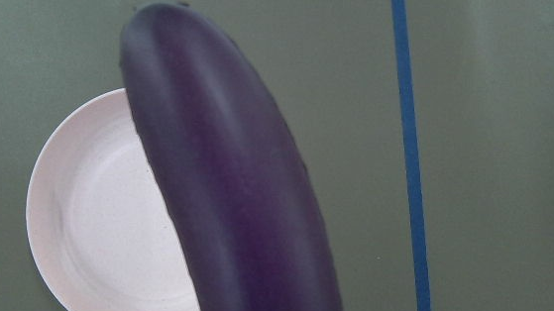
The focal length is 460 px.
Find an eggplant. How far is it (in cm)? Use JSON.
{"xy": [226, 162], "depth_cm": 9.7}
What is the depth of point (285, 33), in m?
0.377
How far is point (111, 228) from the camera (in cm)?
39.3
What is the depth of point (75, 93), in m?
0.408
